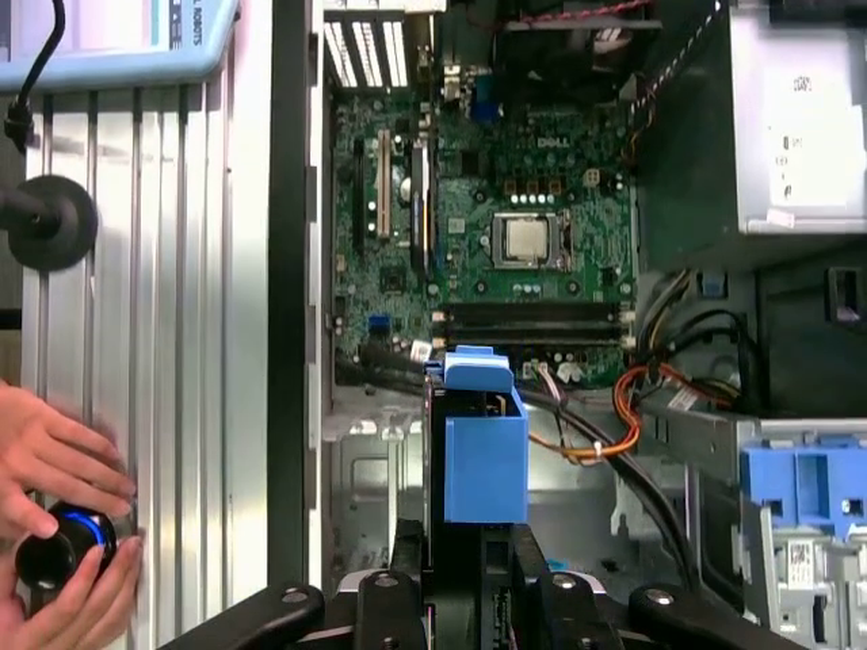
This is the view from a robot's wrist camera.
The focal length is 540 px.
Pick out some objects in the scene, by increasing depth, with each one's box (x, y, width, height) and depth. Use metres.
1. blue plastic drive bracket: [443, 347, 85, 177], 0.125 m
2. blue plastic drive bracket: [741, 440, 126, 100], 0.279 m
3. orange cable: [530, 364, 199, 96], 0.393 m
4. black RAM slot: [442, 326, 180, 22], 0.422 m
5. black RAM slot: [446, 321, 174, 16], 0.425 m
6. black RAM slot: [444, 302, 176, 26], 0.428 m
7. light blue board: [0, 0, 240, 93], 0.433 m
8. black RAM slot: [352, 138, 14, 118], 0.437 m
9. green motherboard: [333, 95, 302, 291], 0.437 m
10. black round stand: [0, 176, 99, 96], 0.444 m

